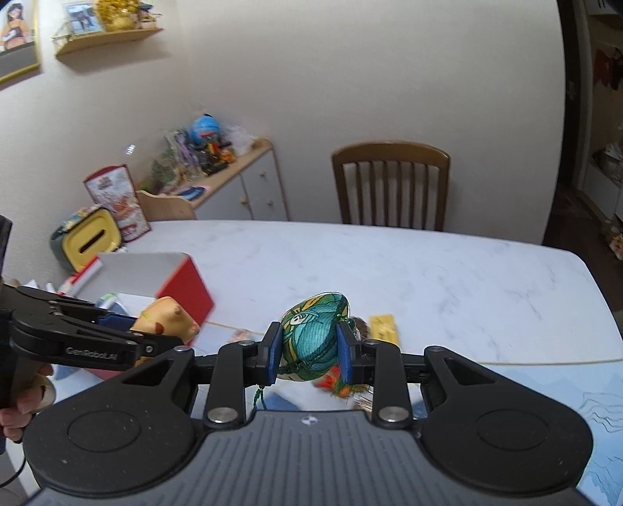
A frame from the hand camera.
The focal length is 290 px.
What's the camera's distance to the surface at [547, 341]? Round it. Answer: Close to 30 cm.
What's the camera's distance to the surface at [300, 120]? Round it. Answer: Close to 112 cm.
Report the point-to-point distance between the surface at [219, 106] and the surface at [224, 410]. Round it. Answer: Estimated: 139 cm.
distance from camera to the surface at [262, 100]? Round it. Answer: Estimated at 110 cm.
What depth does the camera see the surface at [219, 106] at? Round it. Answer: Roughly 116 cm from the viewpoint.
how far away is the surface at [430, 275] from the camera in this shot
Round it. Answer: It's 45 cm away.
Work out which of the surface at [483, 299] and the surface at [224, 410] is closer to the camera. Answer: The surface at [224, 410], I think.
What is the direct line distance between the surface at [547, 341] and the surface at [483, 299]? Round it. Answer: It's about 13 cm.
